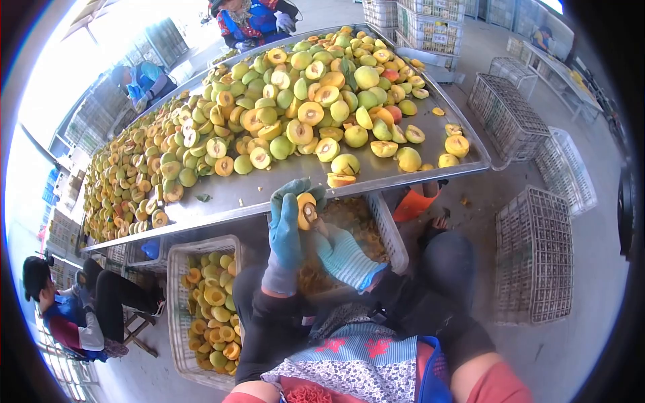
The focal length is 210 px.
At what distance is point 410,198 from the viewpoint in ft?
1.993

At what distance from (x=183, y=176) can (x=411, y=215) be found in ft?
2.606

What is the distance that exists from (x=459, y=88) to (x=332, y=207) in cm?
128.0

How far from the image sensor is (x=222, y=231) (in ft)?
3.550

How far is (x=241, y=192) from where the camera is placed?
0.507 metres

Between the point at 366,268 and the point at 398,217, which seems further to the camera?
the point at 398,217

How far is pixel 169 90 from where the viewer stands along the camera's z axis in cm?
120.5

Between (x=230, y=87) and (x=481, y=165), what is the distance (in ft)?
2.370

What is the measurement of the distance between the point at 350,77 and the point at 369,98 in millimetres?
92

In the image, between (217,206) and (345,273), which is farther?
(217,206)

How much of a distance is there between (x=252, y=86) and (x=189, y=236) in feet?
2.574

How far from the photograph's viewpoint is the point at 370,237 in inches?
26.22

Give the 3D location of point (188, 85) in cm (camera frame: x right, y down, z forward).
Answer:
(-91.2, -84.7, 101.2)

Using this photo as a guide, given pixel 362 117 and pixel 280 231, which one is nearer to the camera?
pixel 280 231

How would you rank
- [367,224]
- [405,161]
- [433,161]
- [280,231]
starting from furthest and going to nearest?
[367,224], [433,161], [405,161], [280,231]

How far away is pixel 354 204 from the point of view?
0.830 meters

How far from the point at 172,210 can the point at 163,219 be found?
0.054 meters

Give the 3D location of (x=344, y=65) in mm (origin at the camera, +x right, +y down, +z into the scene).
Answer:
(67, -401, 476)

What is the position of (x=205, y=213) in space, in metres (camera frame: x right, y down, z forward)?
(-0.327, 0.014, 0.520)

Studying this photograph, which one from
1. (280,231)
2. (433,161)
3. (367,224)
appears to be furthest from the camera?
(367,224)

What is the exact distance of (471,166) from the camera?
360 mm

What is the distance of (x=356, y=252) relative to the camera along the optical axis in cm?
31.7

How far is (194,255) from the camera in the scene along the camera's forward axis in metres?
0.716
